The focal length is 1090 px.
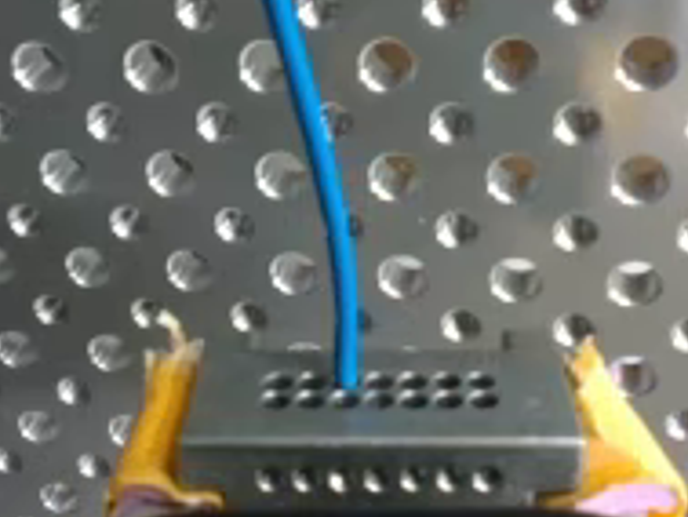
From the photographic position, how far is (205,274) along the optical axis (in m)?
0.205

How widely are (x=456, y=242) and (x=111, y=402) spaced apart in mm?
82

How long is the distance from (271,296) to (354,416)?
90mm

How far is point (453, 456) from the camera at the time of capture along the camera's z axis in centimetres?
11.1

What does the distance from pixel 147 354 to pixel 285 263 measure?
0.037 m

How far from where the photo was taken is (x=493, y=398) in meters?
0.118

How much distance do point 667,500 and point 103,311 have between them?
0.128 metres

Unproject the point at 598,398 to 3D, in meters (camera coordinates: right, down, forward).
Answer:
(0.029, 0.016, 0.123)

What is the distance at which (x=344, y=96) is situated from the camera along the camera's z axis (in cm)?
17.9

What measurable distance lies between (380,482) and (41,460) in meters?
0.144

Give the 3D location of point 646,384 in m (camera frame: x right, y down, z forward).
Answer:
(0.055, 0.023, 0.200)

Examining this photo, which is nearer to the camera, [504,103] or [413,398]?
[413,398]

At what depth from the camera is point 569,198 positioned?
0.182 m

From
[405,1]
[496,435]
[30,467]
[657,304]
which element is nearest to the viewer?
[496,435]

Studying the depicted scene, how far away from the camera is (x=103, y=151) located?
0.636 ft

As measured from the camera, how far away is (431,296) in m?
0.197

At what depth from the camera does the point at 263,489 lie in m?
0.114

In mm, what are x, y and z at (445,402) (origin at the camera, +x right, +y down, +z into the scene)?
(11, 16, 119)

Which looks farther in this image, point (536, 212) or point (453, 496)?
point (536, 212)

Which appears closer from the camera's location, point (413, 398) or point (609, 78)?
point (413, 398)

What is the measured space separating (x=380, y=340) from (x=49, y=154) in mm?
69

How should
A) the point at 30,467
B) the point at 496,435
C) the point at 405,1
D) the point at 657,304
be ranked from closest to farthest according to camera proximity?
the point at 496,435 → the point at 405,1 → the point at 657,304 → the point at 30,467

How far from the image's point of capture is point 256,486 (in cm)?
11.4
